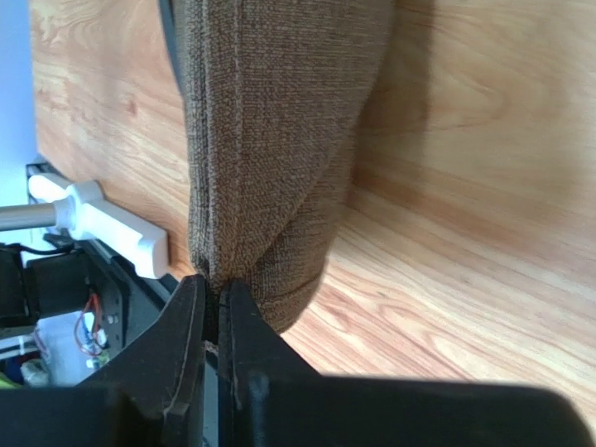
does the camera sit more than 40 centimetres from point (574, 10)
Write 1 for yes and 0 for no.
Answer:
0
Depth estimate for point (565, 277), please. Reply in plain English.
Answer:
Depth: 17.7 centimetres.
Estimate depth: point (405, 87). Reply in plain English.
Answer:
About 21.2 centimetres.
Estimate the camera's range to point (4, 235). Reply in plain English.
Answer:
It's about 56.7 centimetres away.
